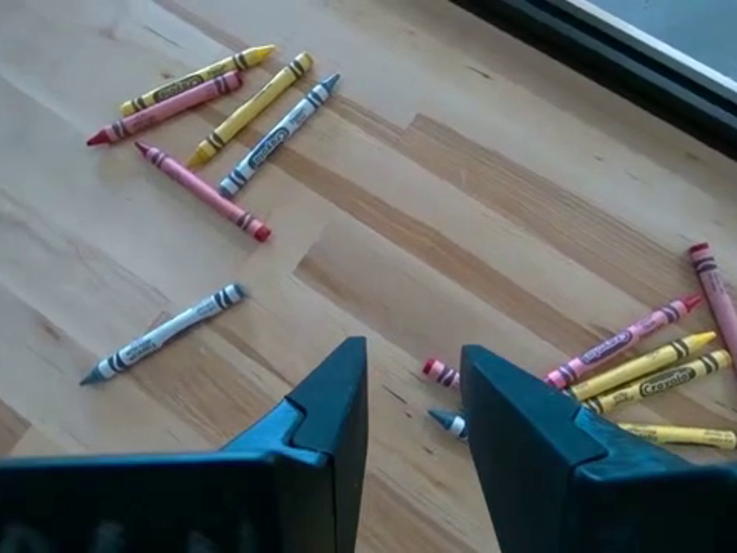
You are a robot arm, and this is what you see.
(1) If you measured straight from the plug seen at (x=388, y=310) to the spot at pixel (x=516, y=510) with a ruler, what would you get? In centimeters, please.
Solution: Not found.
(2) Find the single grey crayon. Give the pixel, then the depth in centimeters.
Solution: (x=163, y=335), 25.0 cm
